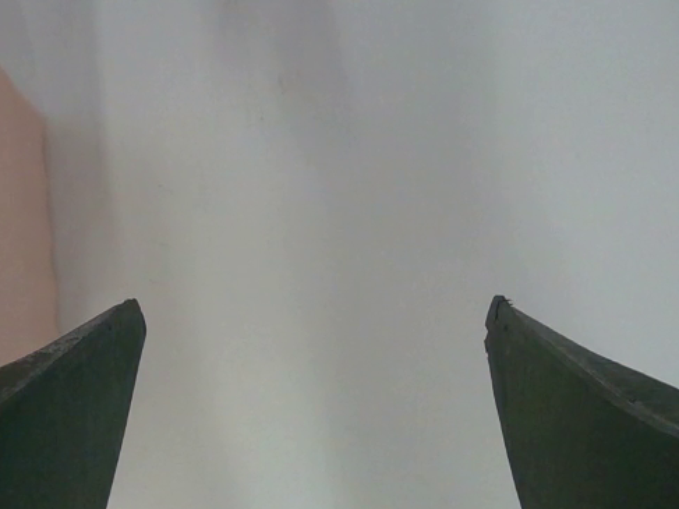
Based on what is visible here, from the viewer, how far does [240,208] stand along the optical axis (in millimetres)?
301

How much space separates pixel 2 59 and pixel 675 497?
371mm

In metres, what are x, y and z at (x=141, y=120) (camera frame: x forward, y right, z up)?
(0.314, -0.105, 0.071)

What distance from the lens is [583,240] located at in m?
0.284

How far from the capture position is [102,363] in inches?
4.70

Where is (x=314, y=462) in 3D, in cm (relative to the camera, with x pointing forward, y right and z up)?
(27.9, -1.2, -9.6)

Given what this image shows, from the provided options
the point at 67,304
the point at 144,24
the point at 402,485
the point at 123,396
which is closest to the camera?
the point at 123,396

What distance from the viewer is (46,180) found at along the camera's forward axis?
1.028 ft

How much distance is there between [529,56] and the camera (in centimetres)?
30.1

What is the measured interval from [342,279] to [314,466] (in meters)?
0.088

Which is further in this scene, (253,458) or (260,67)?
(260,67)

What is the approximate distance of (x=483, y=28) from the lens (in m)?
0.305

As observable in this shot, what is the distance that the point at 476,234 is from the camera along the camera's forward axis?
11.36 inches

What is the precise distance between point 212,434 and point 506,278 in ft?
0.517

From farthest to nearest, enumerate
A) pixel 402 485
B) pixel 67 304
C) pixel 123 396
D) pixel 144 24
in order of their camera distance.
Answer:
pixel 144 24 > pixel 67 304 > pixel 402 485 > pixel 123 396

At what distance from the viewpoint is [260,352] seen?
0.289 meters

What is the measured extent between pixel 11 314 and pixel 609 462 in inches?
9.45

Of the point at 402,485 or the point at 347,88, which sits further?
the point at 347,88

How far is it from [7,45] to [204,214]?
0.512 feet

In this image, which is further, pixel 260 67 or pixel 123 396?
pixel 260 67

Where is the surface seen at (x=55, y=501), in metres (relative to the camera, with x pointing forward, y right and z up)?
(0.098, -0.047, -0.041)

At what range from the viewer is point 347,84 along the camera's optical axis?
1.007 feet

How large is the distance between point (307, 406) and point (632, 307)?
15.6 centimetres
